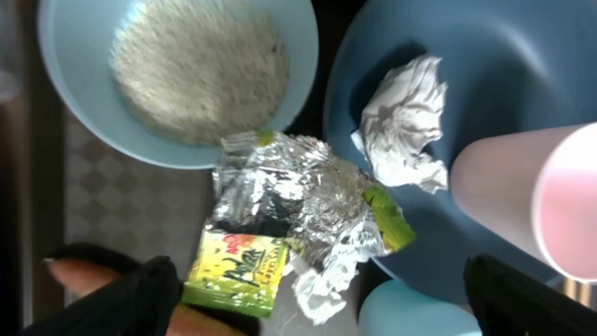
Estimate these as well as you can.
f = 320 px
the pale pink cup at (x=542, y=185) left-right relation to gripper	Right
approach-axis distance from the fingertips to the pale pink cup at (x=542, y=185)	5.0 centimeters
